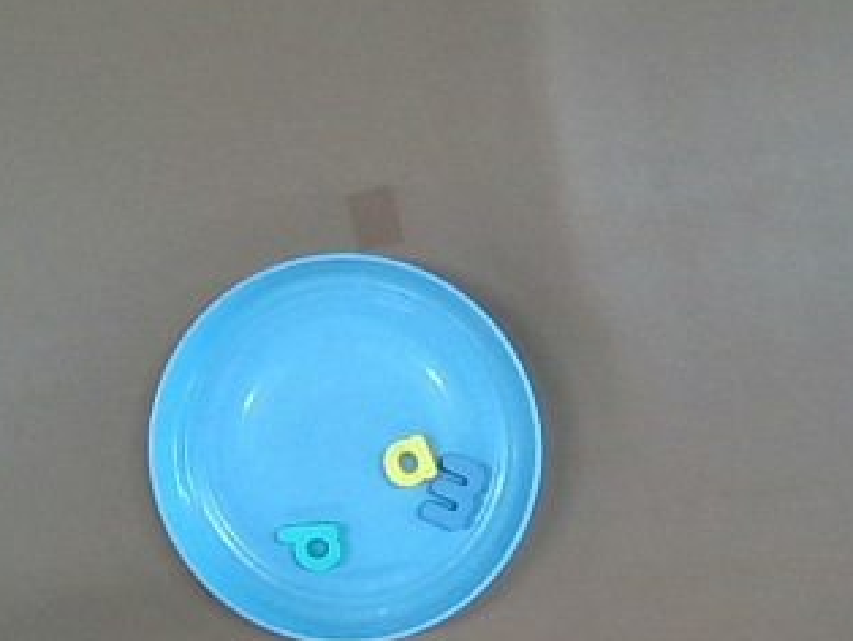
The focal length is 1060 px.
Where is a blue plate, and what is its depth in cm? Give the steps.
Position in the image: (335, 357)
Edge pixels: (150, 449), (541, 449)
Apparent span = 541 − 150 = 391 px
Real span ≈ 19.8 cm
Distance = focal length × real span / apparent span = 1060 × 19.8 / 391 = 53.7 cm
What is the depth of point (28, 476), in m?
0.559
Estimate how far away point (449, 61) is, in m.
0.538
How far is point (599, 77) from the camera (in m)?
0.538
